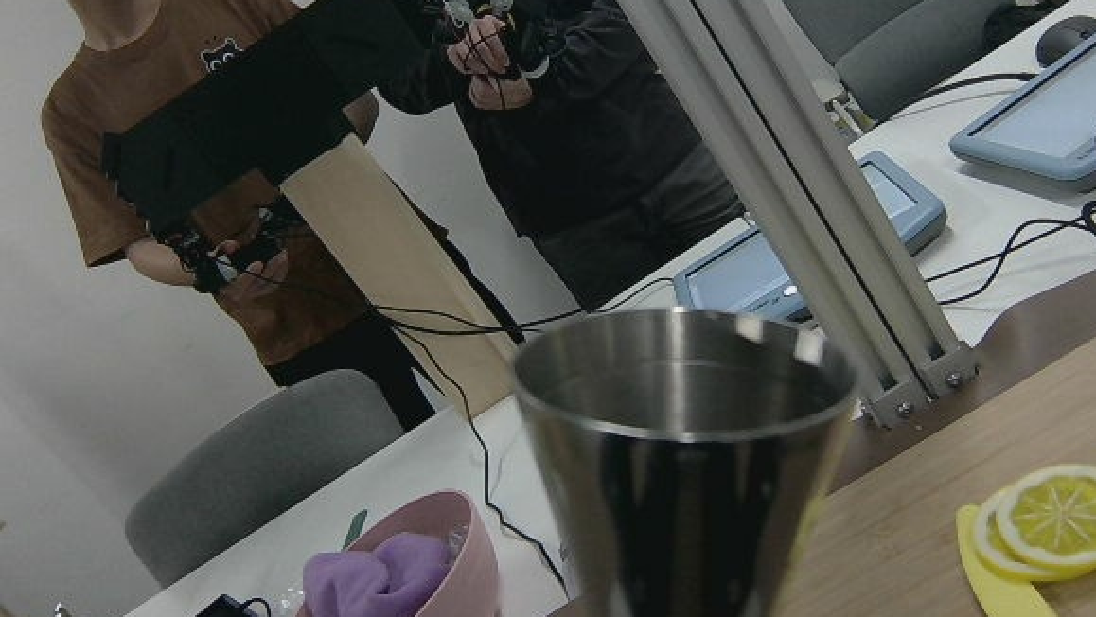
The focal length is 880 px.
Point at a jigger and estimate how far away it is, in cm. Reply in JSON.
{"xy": [678, 523], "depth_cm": 15.6}
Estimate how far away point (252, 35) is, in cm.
160.2
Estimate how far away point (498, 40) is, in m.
1.133
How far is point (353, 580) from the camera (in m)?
0.739
